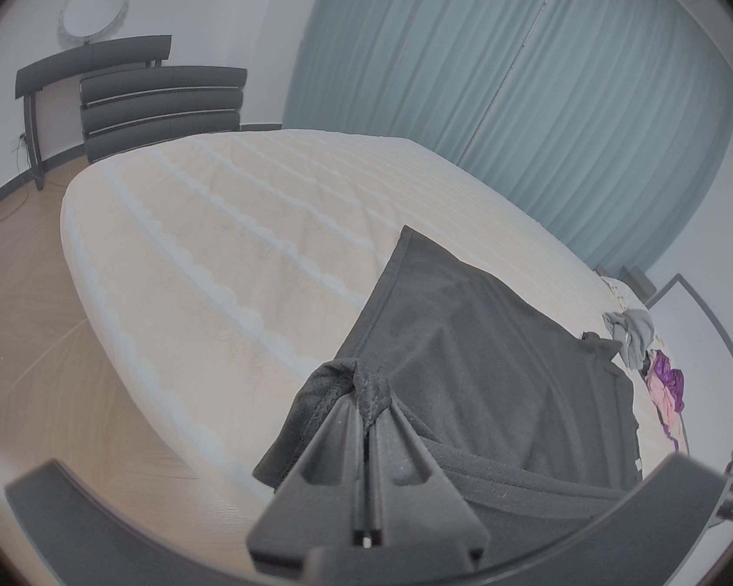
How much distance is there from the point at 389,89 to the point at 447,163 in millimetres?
848

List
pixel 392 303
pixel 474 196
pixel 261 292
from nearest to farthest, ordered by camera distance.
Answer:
pixel 261 292
pixel 392 303
pixel 474 196

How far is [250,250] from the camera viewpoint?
0.188 meters

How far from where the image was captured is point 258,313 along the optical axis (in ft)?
0.507

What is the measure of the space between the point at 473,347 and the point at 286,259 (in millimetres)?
196

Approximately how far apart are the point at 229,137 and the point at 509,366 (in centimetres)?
56.5

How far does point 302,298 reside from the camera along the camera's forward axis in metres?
0.179

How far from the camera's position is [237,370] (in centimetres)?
12.6

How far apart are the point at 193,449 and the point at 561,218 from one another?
75.96 inches

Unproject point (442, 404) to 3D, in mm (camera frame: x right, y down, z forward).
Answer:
(56, 83, 153)

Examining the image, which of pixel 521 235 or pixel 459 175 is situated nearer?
pixel 521 235

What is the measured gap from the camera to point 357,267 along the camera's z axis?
226mm

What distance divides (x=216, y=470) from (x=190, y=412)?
0.037m

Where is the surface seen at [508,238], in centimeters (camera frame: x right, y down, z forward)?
(37.0, -13.9, 51.8)

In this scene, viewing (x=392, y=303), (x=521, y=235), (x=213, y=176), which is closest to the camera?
(x=392, y=303)

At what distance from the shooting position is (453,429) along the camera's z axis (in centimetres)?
14.2

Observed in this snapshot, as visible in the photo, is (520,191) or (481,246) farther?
(520,191)

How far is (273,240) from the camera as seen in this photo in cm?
20.8

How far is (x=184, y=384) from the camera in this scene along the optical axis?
4.30 inches

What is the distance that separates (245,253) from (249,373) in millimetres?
108

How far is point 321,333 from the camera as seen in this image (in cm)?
16.6

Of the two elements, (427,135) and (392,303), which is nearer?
(392,303)

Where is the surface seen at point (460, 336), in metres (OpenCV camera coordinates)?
(0.092, 0.043, 0.209)
